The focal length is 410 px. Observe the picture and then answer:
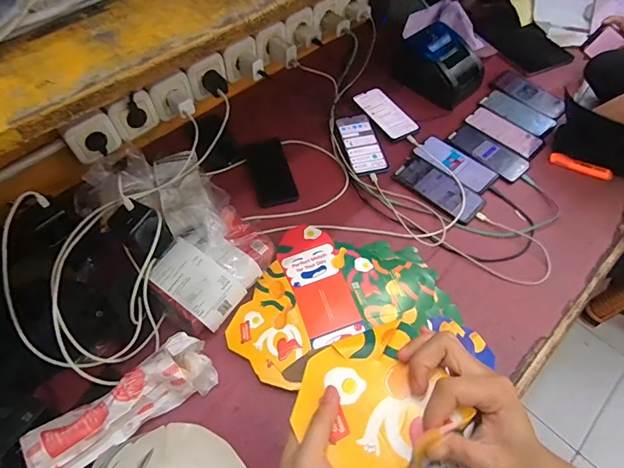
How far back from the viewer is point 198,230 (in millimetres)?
636

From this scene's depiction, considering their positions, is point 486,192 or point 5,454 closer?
point 5,454

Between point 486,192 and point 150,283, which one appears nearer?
point 150,283

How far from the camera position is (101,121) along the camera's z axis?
0.718 meters

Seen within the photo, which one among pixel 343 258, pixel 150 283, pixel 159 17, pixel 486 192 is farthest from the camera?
pixel 486 192

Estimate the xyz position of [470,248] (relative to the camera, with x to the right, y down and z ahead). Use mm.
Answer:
(281, 26, 725)

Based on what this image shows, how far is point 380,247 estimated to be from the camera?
0.705 meters

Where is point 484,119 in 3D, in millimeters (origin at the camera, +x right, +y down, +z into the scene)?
(380, -253, 899)

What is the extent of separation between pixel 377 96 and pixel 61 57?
745 millimetres

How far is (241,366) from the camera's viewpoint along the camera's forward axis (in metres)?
0.604

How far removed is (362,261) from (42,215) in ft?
1.667

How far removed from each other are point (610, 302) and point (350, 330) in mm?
1280

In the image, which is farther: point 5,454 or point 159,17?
point 5,454

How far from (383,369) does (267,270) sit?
39.6cm

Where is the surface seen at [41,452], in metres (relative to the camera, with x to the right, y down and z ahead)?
(-0.323, 0.260, 0.486)

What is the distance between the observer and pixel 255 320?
0.635 metres

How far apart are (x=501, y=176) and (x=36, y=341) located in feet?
2.783

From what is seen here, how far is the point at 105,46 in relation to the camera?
1.101 ft

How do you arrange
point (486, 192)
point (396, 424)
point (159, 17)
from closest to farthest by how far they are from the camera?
1. point (396, 424)
2. point (159, 17)
3. point (486, 192)

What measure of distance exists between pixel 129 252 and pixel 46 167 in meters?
0.224

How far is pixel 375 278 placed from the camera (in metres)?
0.665

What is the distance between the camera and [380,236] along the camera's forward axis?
73.6 centimetres

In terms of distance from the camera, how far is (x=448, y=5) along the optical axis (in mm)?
1080
